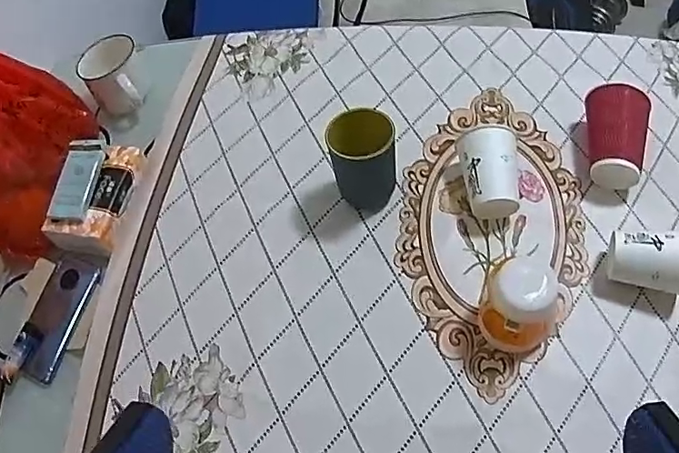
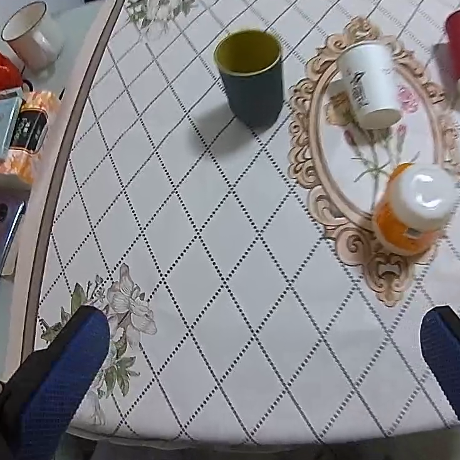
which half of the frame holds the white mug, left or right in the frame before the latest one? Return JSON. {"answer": "right"}
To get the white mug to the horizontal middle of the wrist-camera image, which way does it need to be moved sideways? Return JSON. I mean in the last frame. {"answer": "right"}
